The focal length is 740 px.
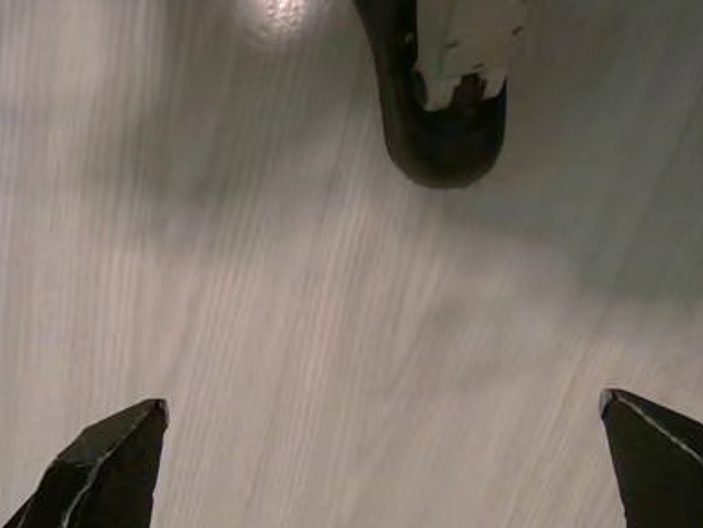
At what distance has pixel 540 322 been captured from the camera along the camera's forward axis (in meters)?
0.496

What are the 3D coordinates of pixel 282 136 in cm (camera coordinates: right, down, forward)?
(-4.1, -7.4, 43.3)

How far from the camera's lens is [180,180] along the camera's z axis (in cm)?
43.7

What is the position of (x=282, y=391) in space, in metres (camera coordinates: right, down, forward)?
(-0.048, 0.087, 0.500)

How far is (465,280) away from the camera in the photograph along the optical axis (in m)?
0.479

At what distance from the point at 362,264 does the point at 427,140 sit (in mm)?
104

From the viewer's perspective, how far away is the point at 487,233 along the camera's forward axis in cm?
46.7

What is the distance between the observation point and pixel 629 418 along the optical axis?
0.108 m

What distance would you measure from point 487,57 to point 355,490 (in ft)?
1.108

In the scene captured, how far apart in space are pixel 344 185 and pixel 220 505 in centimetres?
26.0

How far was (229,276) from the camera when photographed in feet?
1.522

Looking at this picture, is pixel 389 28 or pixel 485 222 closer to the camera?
pixel 389 28

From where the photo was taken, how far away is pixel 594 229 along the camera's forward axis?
0.472 metres

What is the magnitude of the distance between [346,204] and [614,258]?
178 millimetres

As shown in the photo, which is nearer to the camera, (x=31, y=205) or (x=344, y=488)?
(x=31, y=205)

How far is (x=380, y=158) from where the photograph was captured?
443mm

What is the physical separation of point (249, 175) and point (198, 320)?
4.04 inches

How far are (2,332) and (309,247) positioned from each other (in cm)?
20.5

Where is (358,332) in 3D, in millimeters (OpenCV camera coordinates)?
(4, 46, 487)

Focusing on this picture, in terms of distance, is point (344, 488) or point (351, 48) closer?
point (351, 48)

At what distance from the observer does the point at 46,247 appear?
445 mm
